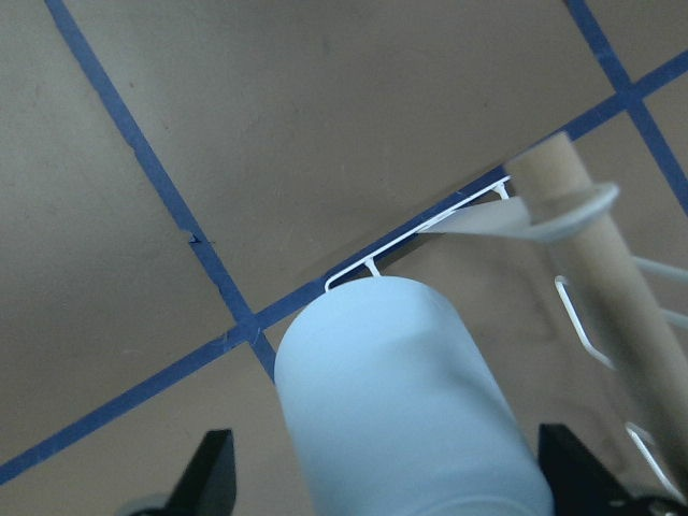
1. which is nearer, the IKEA cup at pixel (407, 419) or the point at (323, 327)
Reply in plain English.
Should be the IKEA cup at pixel (407, 419).
2. Say the depth of the point at (400, 434). Reply in plain English.
Estimated at 12.4 centimeters.
3. What's the camera depth reading for the point at (238, 116)? Reply in plain English.
It's 26.7 centimeters away.
4. If I'm looking through this camera, how far away is the point at (141, 43)? Reply in plain English.
It's roughly 26.6 centimeters from the lens.
